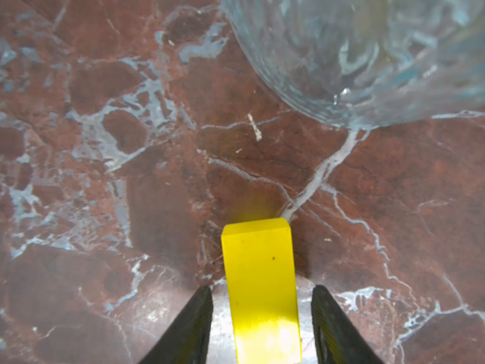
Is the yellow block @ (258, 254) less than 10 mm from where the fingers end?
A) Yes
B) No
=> B) No
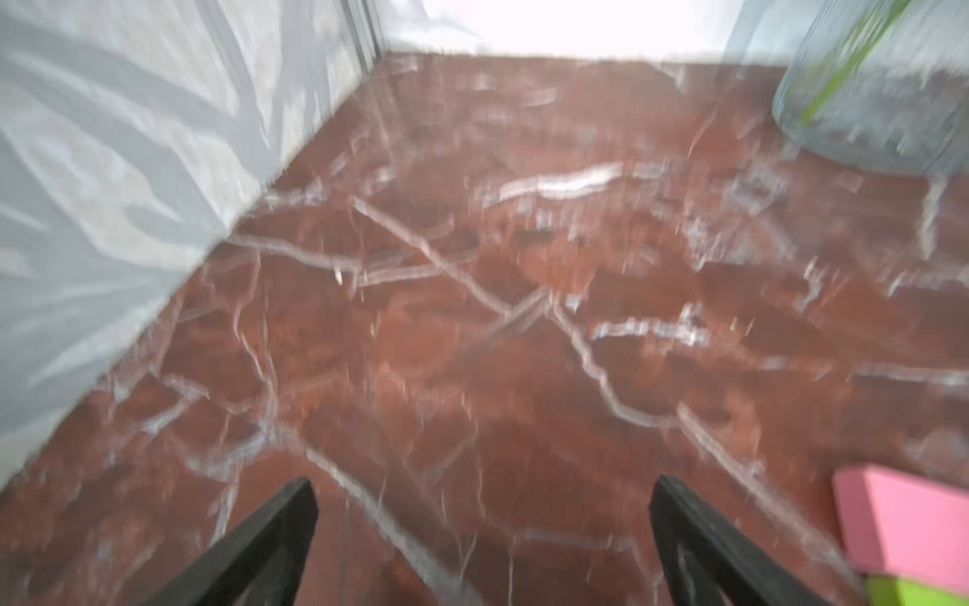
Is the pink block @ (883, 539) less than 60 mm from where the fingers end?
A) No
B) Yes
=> A) No
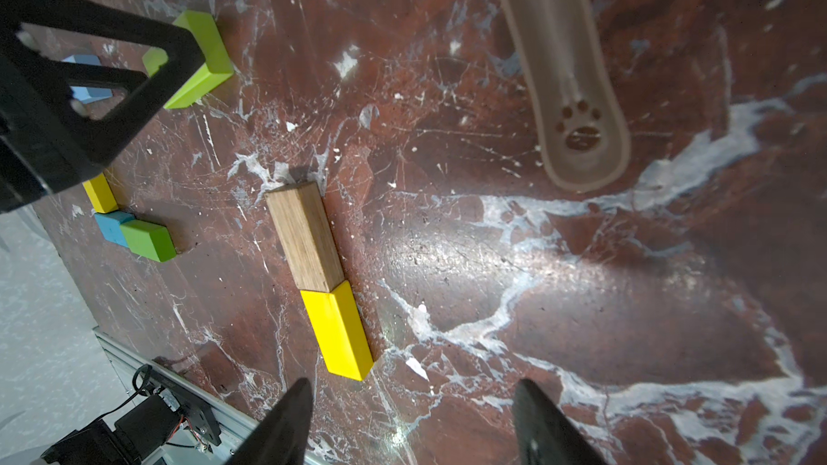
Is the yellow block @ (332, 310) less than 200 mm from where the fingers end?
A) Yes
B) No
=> A) Yes
